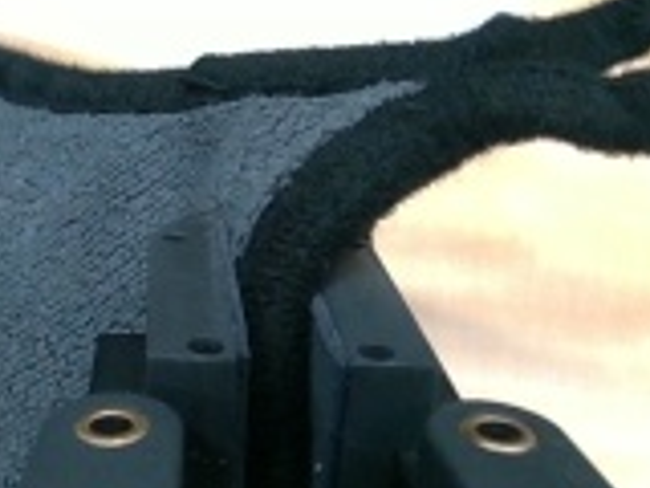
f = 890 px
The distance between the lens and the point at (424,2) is 235 millimeters.
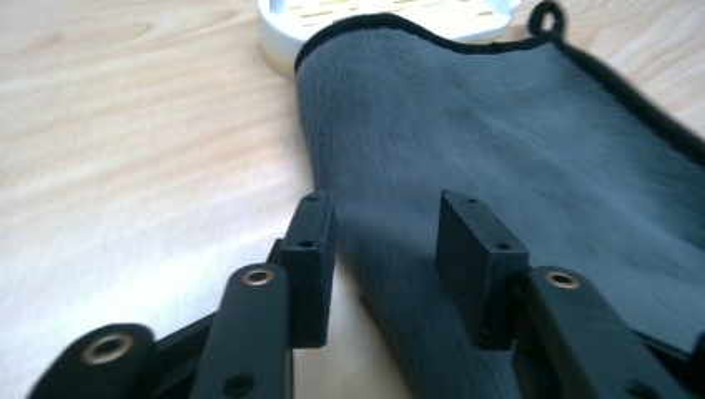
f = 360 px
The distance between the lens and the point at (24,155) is 142 millimeters.
